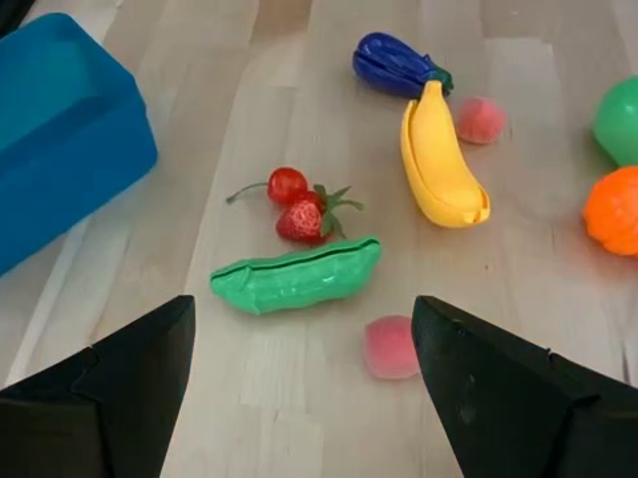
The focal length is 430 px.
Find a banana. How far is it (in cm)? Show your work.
Pixel: (451, 194)
Endpoints: (407, 172), (458, 150)
Span in pixels = sqrt((458 - 407)^2 + (172 - 150)^2) = 56 px
Real span: about 3.1 cm
Depth = focal length * real span / span in pixels = 430 * 3.1 / 56 = 23.8 cm
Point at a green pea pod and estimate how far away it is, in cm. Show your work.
Pixel: (291, 280)
Endpoints: (217, 294), (375, 264)
Span in pixels = sqrt((375 - 217)^2 + (294 - 264)^2) = 161 px
Real span: about 8.5 cm
Depth = focal length * real span / span in pixels = 430 * 8.5 / 161 = 22.7 cm
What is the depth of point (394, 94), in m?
0.313
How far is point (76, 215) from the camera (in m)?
0.290
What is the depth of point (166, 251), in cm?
27.0
